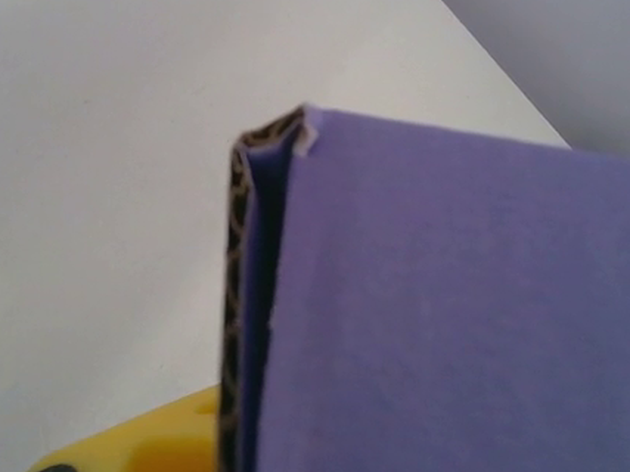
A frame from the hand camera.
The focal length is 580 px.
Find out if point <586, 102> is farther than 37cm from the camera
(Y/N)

Y

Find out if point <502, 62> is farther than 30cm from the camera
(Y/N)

Y

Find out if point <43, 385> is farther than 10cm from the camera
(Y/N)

Y

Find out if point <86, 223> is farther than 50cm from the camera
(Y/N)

N

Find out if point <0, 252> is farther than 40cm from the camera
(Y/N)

N

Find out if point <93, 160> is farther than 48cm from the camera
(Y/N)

N

